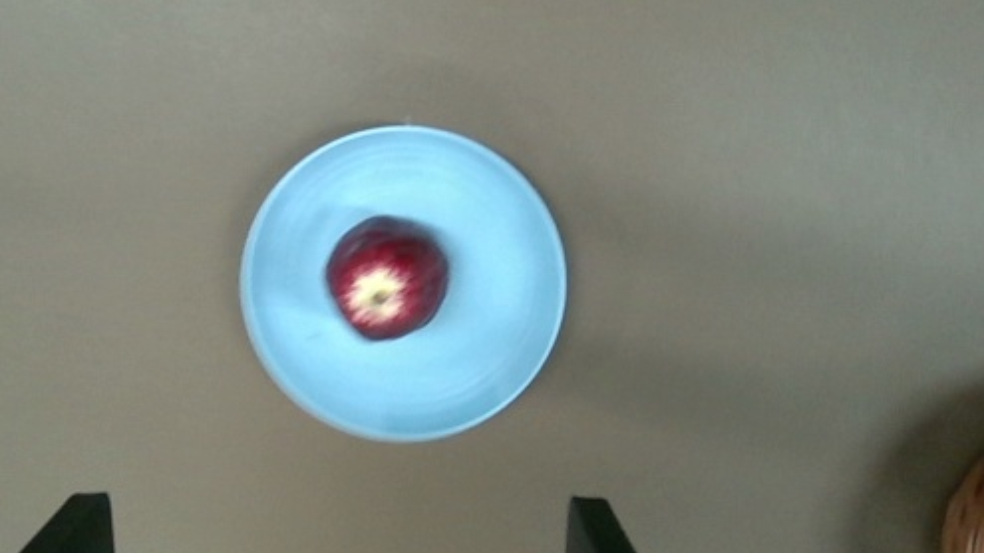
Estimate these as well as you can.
<question>Could a parallel gripper set to 0.3 metres close around the blue plate at (428, 382)?</question>
<answer>yes</answer>
<question>Tell me the distance from the viewpoint to the wicker basket at (981, 530). Round it.</question>
<answer>0.45 metres</answer>
<question>I'm wondering whether the dark red apple at (388, 267) is less wide than 0.03 metres.</question>
<answer>no</answer>
<question>Could you estimate how far the dark red apple at (388, 267) is from the camera? Round it.</question>
<answer>0.42 metres</answer>
